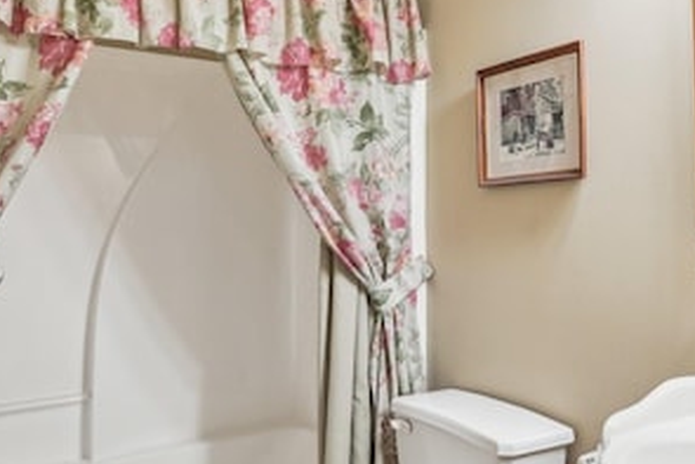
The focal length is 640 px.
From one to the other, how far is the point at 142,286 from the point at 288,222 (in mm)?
586

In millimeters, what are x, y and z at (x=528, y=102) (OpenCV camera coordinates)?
(476, -336, 1604)

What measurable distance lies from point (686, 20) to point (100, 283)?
6.77 feet

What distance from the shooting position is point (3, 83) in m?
1.63

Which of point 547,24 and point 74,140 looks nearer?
point 547,24

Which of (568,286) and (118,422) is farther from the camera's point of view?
(118,422)

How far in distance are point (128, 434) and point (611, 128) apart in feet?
6.48

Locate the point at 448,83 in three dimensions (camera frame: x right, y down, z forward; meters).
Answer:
(0.32, -0.46, 1.94)

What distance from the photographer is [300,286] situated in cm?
272

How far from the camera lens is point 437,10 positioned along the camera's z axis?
2.00m

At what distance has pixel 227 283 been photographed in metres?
2.65

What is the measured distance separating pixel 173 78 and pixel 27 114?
0.92 m

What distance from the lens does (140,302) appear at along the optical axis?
2508 millimetres

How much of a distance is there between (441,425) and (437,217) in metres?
0.66

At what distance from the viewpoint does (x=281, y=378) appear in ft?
8.88

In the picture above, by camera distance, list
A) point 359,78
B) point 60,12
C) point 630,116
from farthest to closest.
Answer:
1. point 359,78
2. point 60,12
3. point 630,116

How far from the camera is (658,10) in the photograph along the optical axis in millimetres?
1262

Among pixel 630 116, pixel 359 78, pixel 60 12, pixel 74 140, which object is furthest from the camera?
pixel 74 140

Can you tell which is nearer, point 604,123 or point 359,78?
point 604,123

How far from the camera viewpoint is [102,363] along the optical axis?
7.99 feet

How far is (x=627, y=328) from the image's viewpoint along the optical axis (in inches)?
53.0

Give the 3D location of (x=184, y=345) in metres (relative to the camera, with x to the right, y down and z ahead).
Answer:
(-0.58, 0.42, 2.57)

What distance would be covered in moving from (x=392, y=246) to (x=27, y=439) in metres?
1.39
